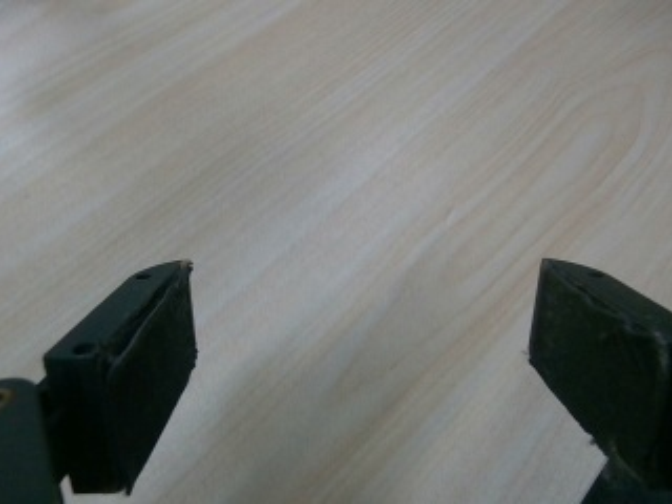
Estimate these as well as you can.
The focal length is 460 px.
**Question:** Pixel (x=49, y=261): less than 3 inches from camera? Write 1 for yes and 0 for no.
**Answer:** 0

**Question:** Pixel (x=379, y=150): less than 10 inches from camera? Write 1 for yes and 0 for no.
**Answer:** 1

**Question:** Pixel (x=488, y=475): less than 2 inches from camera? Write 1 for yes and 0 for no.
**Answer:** 0

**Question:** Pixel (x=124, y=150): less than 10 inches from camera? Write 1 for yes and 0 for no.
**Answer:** 1

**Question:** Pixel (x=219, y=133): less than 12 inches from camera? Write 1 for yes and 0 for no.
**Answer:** 1

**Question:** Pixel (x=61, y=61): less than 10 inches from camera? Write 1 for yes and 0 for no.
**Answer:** 1

